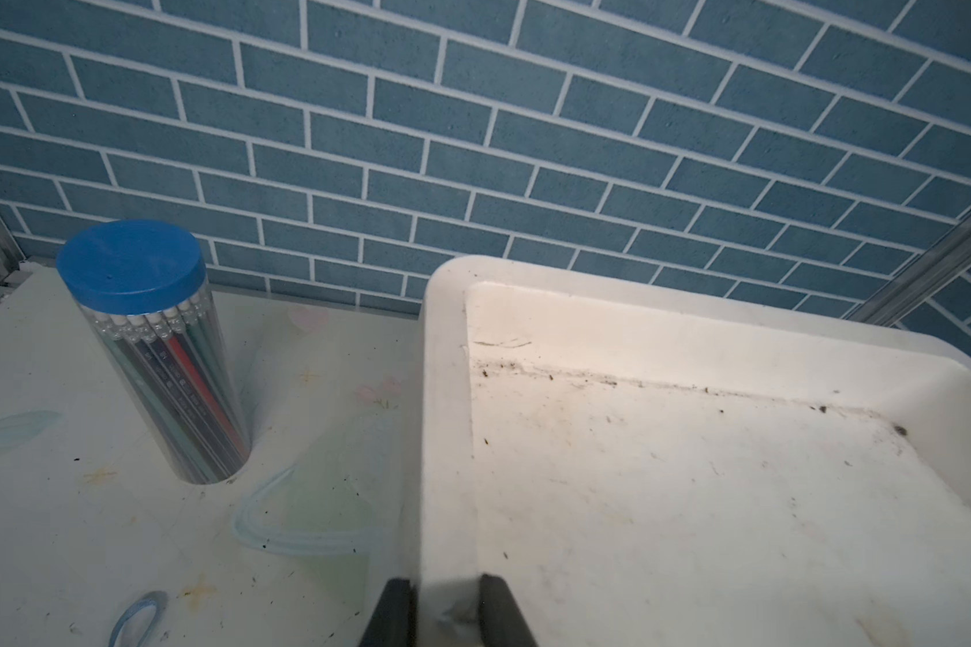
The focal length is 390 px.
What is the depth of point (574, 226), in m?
0.473
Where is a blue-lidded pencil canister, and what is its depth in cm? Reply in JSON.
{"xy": [131, 267], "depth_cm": 21.5}
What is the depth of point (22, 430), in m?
0.339
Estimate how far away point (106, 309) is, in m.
0.208
